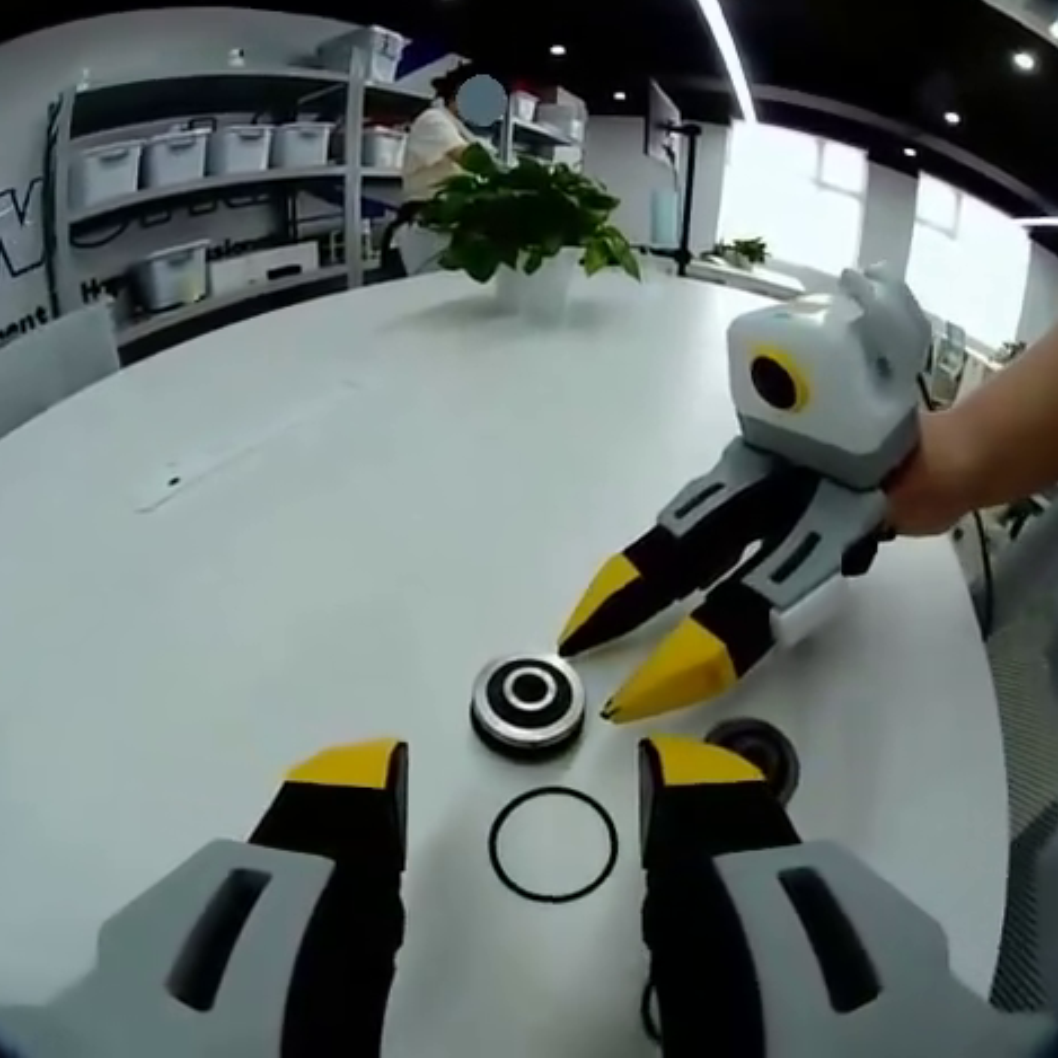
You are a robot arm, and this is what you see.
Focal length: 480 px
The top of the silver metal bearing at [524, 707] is 2.1 cm above the tabletop.
